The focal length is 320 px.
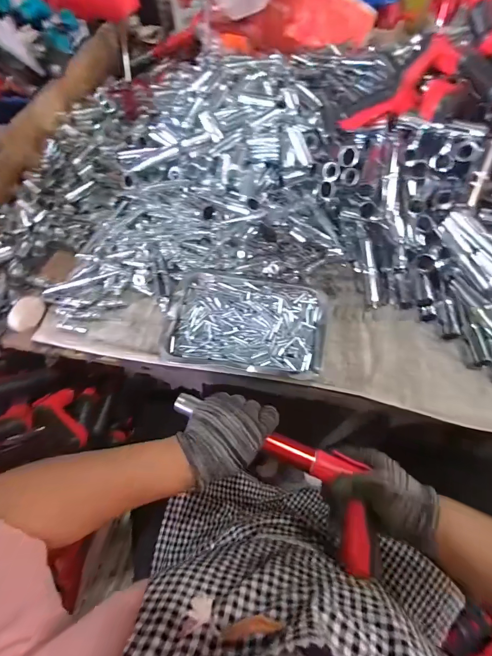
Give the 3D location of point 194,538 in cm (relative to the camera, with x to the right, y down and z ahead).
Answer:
(-8.3, 34.0, 52.2)

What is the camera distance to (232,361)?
50.0 centimetres

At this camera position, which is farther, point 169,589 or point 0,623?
point 169,589

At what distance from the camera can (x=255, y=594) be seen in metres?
0.273

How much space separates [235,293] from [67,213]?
1.411 feet

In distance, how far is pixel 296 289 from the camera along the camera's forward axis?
0.561m

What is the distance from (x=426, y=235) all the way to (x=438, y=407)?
0.282 metres

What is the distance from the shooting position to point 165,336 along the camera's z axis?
52.4cm

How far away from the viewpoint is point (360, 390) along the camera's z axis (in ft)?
1.626

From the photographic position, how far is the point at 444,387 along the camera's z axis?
1.604 ft

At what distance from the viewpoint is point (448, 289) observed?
55.0 centimetres

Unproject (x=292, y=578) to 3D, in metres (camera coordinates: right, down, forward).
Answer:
(0.043, 0.232, 0.299)

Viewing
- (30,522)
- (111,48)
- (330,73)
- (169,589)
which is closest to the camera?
(169,589)

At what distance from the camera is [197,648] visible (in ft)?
0.719

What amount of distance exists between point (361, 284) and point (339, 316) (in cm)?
8.2

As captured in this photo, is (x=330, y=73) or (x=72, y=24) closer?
(x=330, y=73)

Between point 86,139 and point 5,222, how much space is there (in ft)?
0.917

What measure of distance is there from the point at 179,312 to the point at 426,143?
0.511 meters

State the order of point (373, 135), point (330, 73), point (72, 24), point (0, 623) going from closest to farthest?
point (0, 623) < point (373, 135) < point (330, 73) < point (72, 24)

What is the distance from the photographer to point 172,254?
0.603 metres

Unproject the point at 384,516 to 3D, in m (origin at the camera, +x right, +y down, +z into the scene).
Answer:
(0.146, 0.199, 0.341)

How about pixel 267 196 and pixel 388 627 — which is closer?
pixel 388 627

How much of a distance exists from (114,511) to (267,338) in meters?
0.301
